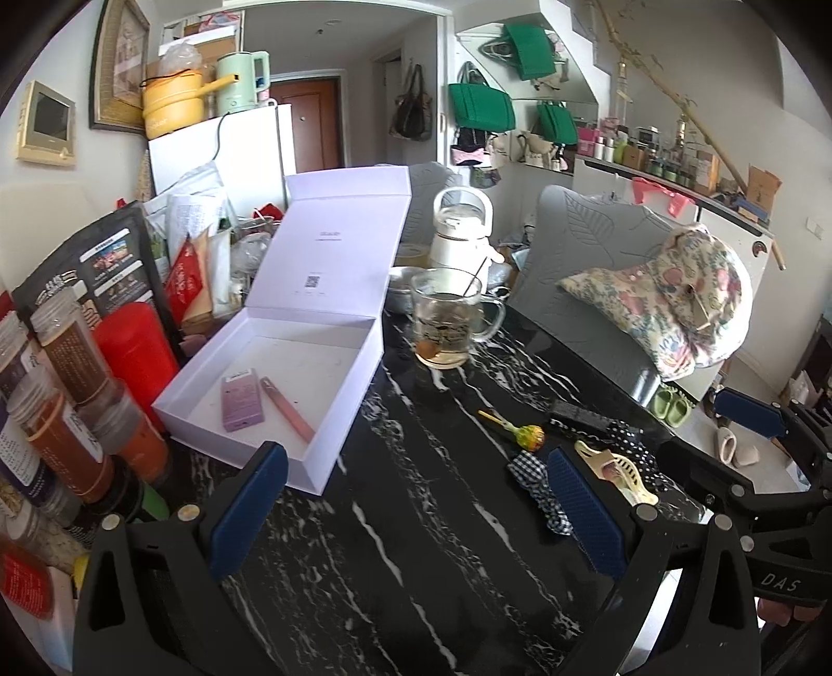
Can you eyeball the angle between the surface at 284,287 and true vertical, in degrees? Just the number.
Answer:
56
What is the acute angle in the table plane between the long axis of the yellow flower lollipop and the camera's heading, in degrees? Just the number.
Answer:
56
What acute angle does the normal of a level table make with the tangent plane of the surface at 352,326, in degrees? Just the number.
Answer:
0
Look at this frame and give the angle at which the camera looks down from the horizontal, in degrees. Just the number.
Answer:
35
